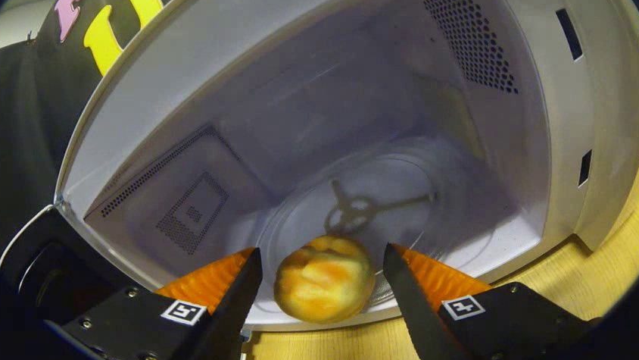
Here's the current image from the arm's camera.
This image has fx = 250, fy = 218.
In this image, is point x=366, y=195 over 100 mm away from the camera? Answer yes or no. -> yes
ok so point x=266, y=201 and point x=379, y=182, which one is further away from the camera in this shot -> point x=266, y=201
What's the range from the camera to point x=242, y=223? Roughly is fine. -> ~294 mm
How far is point x=301, y=233 from where the picture was taken? Roughly is fine. -> ~249 mm
From where the camera stands, is point x=260, y=213 or point x=506, y=155 closer? -> point x=506, y=155
how far apart point x=242, y=223 and point x=506, y=155
Roughly is fine. -> ~283 mm
Determine the distance from point x=260, y=213 to point x=266, y=201. Roughly is fine. -> ~24 mm
